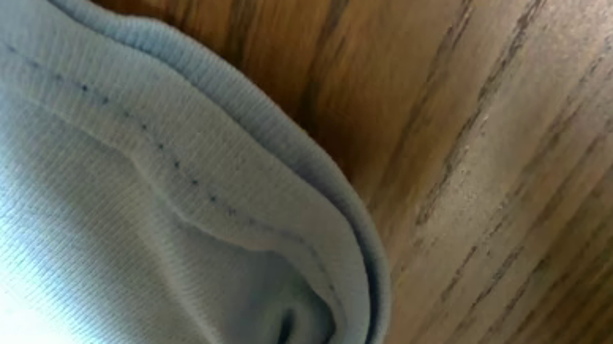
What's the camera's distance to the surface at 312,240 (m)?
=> 0.072
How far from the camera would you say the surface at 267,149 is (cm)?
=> 6.7
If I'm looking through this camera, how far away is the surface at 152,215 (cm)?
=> 7.3
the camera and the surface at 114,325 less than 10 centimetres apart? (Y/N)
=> Y
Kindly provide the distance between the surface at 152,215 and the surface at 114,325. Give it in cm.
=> 2.4
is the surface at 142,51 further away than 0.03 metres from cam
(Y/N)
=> Y
